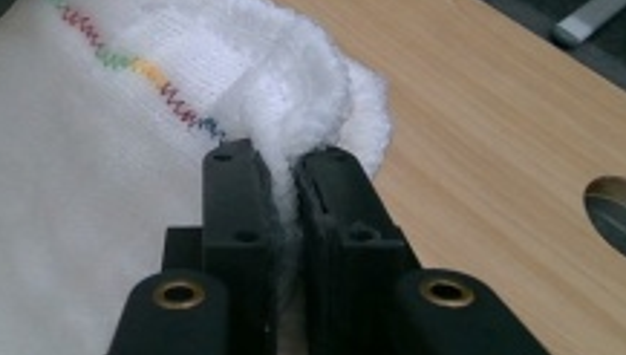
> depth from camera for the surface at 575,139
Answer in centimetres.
Approx. 32.8 centimetres
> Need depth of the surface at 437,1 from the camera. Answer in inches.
Approx. 14.7 inches
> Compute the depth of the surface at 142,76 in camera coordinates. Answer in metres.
Approx. 0.112 metres
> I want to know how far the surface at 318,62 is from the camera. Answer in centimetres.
Approx. 10.0 centimetres
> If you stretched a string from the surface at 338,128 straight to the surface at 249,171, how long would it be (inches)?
Approx. 0.8 inches
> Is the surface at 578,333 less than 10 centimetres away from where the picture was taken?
No
